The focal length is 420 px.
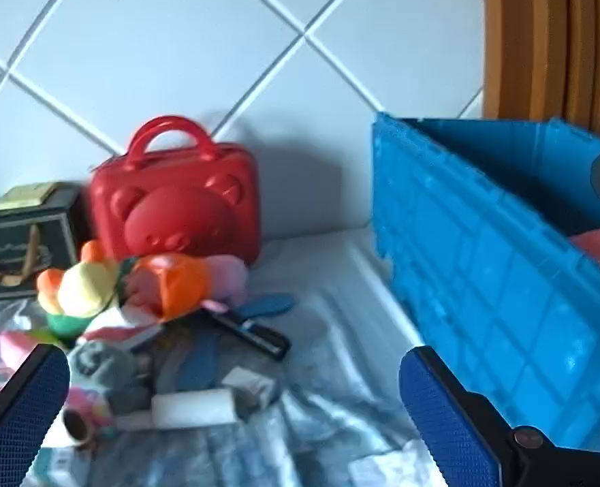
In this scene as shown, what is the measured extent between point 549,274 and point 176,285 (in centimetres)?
45.8

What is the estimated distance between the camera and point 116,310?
50.9 centimetres

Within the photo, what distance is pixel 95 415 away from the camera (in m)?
0.414

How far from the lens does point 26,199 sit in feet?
2.149

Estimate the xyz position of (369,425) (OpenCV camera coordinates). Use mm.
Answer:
(91, 222, 480)

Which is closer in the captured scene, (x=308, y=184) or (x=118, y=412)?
(x=118, y=412)

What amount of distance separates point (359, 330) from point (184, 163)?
392 mm

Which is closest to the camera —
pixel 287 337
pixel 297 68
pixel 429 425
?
pixel 429 425

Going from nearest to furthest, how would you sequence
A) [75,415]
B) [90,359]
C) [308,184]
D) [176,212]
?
[75,415]
[90,359]
[176,212]
[308,184]

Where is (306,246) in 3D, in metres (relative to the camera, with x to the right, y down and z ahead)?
(0.013, 0.007, 0.890)

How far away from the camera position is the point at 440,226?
1.473ft

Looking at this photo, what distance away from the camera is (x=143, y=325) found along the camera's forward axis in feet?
1.762

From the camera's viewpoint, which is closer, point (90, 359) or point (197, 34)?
point (90, 359)

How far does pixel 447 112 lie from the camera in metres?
0.936

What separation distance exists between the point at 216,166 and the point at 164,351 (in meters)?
0.310

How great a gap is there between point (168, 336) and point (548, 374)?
53.6 centimetres

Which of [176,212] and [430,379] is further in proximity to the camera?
[176,212]

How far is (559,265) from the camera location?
0.265m

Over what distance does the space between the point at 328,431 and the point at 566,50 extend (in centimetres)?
97.1

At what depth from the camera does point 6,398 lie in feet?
0.238

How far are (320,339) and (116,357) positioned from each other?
12.08 inches

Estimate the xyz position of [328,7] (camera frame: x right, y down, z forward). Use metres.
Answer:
(0.072, -0.469, 0.750)

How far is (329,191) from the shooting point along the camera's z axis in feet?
3.068
